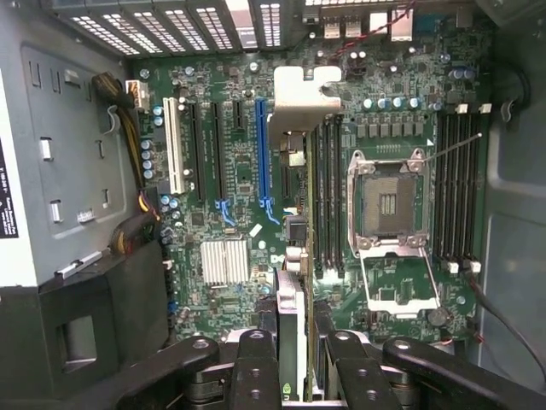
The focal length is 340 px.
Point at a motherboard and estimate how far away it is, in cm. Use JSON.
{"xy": [234, 188], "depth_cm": 32.0}
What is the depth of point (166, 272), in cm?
33.5
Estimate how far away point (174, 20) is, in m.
0.22
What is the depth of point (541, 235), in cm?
25.1
